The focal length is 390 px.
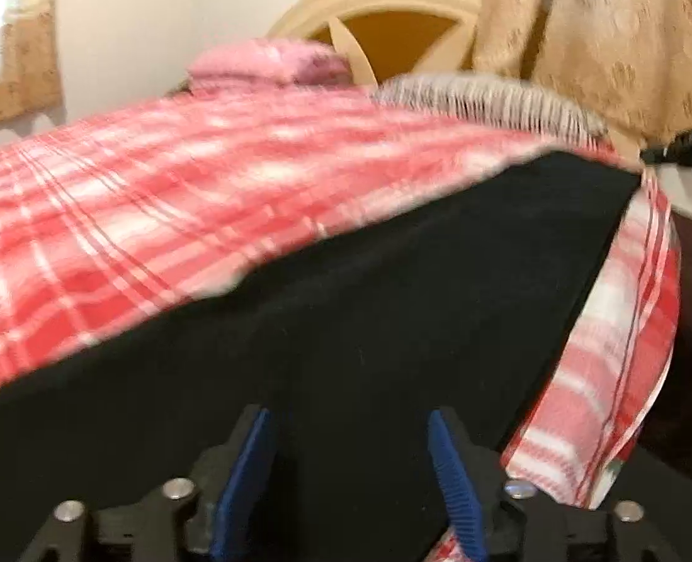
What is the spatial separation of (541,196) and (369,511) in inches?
11.62

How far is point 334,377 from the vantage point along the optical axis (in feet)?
0.50

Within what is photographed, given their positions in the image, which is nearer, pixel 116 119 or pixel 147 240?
pixel 147 240

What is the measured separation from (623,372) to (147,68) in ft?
8.32

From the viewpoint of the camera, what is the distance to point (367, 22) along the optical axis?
51.53 inches

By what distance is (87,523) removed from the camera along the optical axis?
0.180 ft

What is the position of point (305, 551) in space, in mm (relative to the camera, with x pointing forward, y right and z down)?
(97, -13, 83)

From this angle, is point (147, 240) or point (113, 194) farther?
point (113, 194)

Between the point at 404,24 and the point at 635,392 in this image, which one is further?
the point at 404,24

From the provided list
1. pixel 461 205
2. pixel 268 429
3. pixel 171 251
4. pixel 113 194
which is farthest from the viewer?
pixel 113 194

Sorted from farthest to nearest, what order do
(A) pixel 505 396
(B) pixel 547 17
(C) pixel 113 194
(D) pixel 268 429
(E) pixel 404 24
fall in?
(E) pixel 404 24, (B) pixel 547 17, (C) pixel 113 194, (A) pixel 505 396, (D) pixel 268 429

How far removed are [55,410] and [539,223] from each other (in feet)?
1.05

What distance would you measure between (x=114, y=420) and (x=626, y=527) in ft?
0.53

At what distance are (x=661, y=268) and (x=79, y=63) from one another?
8.113 ft

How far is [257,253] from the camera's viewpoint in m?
0.24

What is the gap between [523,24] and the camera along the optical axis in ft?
2.87

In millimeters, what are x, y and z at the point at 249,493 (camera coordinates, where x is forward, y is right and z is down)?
(81, -24, 51)

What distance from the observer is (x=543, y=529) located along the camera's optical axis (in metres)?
0.06

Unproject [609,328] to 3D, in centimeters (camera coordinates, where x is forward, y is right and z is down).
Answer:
(19.5, 16.2, 2.6)

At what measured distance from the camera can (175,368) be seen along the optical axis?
143 millimetres

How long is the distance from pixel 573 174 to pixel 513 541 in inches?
14.93

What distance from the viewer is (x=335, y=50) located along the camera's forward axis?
4.472 ft

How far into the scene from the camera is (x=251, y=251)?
0.24 m
